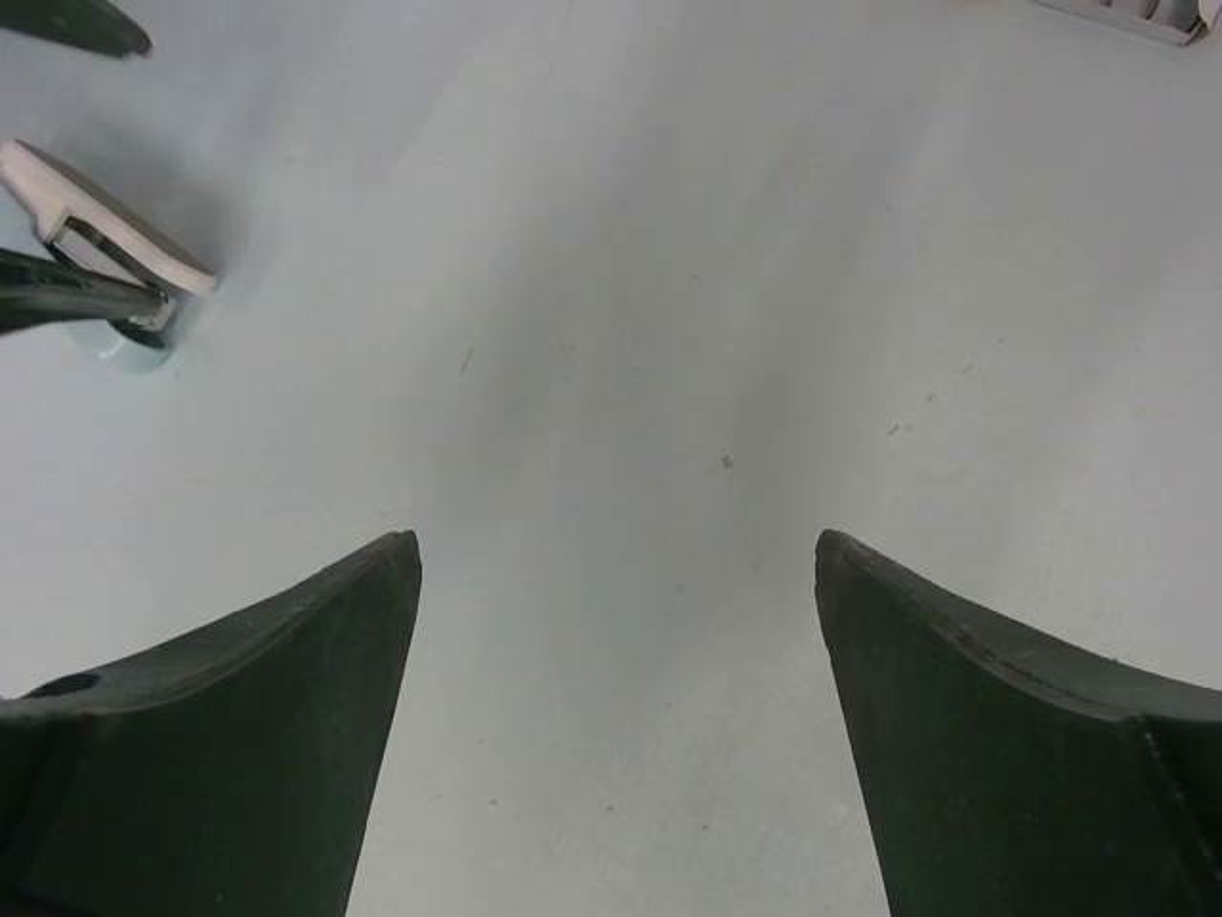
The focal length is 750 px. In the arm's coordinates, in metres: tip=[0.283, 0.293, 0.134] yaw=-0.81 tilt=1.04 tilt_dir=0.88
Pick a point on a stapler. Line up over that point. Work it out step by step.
Stapler: at (100, 214)
Where the gripper would land: (685, 554)
Offset right in the image ~ -0.232 m
Offset up in the image ~ 0.138 m
Image right, in the arm's axes = (cos(yaw), sin(yaw)) = (cos(-0.81), sin(-0.81)) = (0.689, -0.724)
Image up, in the arm's axes = (-sin(yaw), cos(yaw)) = (0.724, 0.689)
Move = offset right * image right + offset up * image up = -0.232 * (0.689, -0.724) + 0.138 * (0.724, 0.689) = (-0.060, 0.263) m
New position = tip + move = (0.283, 0.293) + (-0.060, 0.263) = (0.223, 0.556) m
Distance to move = sqrt((-0.060)**2 + 0.263**2) = 0.270 m
Lined up before moving (within 0.02 m)? 0.270 >= 0.02, so no
